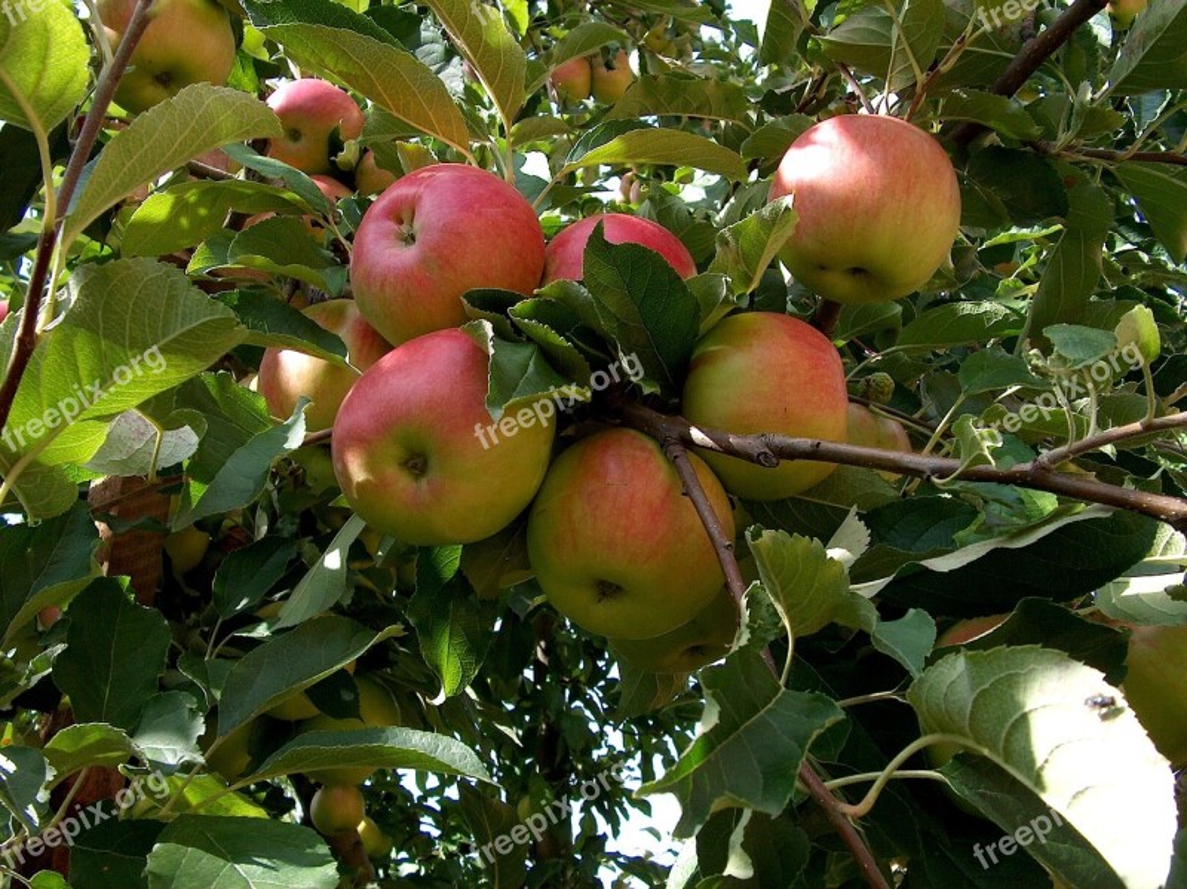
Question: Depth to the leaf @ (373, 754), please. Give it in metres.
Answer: 0.665 metres.

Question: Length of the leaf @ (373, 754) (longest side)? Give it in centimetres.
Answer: Approximately 8.5 centimetres.

